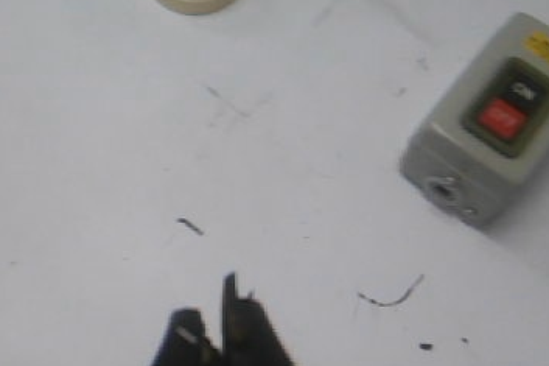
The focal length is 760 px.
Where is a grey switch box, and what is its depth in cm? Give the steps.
Pixel: (506, 111)
Opposite edges: (454, 84), (545, 152)
Span in the image = sqrt((545 - 454)^2 + (152 - 84)^2) = 114 px
True span: about 5.3 cm
Depth = focal length * true span / span in the image = 760 * 5.3 / 114 = 35.3 cm
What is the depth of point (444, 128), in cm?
37.1
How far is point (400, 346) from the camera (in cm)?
37.2
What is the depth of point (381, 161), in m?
0.417
